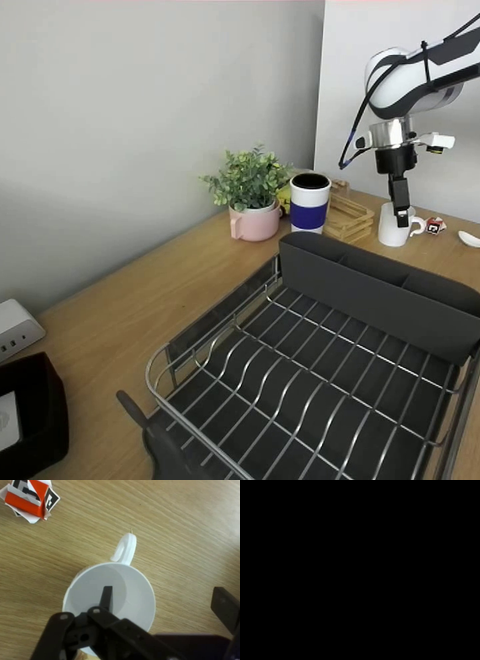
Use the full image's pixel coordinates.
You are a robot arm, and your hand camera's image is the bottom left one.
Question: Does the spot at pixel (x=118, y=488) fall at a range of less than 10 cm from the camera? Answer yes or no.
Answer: No.

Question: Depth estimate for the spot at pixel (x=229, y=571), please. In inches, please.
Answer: Approximately 10.0 in.

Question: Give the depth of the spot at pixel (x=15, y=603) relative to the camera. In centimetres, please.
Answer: Approximately 19.6 cm.

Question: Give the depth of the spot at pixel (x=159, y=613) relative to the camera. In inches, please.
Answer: Approximately 9.2 in.

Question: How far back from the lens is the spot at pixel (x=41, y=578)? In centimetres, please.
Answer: Approximately 20.0 cm.

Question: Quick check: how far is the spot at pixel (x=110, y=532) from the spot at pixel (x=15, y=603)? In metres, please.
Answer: Approximately 0.126 m.

